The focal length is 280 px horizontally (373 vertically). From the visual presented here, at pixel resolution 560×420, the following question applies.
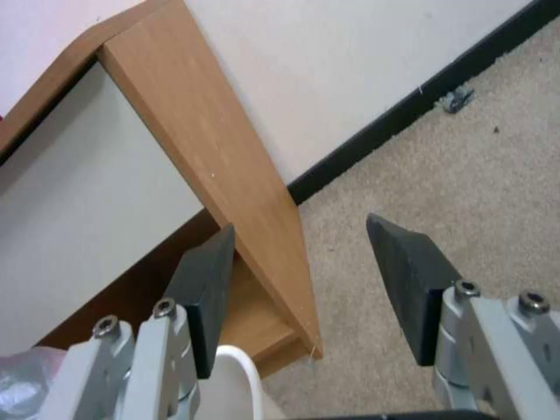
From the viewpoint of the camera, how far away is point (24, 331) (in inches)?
15.53

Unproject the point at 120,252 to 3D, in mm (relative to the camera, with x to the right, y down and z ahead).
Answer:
(-202, 40, 354)

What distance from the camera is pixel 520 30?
2.007ft

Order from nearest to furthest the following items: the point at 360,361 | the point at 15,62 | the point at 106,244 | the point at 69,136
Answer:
1. the point at 69,136
2. the point at 106,244
3. the point at 360,361
4. the point at 15,62

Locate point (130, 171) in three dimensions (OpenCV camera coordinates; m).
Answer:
(-0.166, -0.032, 0.311)

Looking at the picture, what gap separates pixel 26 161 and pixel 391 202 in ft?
1.860

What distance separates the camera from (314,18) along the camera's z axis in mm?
565

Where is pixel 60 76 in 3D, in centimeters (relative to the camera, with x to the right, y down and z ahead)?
(-18.8, -8.6, 23.8)

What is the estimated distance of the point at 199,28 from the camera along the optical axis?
55.1 cm

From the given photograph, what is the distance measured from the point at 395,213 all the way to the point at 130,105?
47.2 centimetres

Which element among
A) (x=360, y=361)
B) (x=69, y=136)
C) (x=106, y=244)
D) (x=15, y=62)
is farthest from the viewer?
(x=15, y=62)

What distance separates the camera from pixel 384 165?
0.645m

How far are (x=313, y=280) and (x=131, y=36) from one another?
1.420 ft

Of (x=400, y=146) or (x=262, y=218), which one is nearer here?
(x=262, y=218)

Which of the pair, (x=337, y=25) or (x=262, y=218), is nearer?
(x=262, y=218)

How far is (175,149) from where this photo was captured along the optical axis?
1.013ft

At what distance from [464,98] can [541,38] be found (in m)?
0.179

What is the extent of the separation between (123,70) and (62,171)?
4.41 inches

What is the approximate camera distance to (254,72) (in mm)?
595

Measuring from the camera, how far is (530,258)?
388 mm

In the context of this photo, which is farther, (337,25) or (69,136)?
(337,25)

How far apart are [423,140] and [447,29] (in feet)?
0.599

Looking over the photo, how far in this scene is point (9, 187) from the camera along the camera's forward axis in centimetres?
29.7
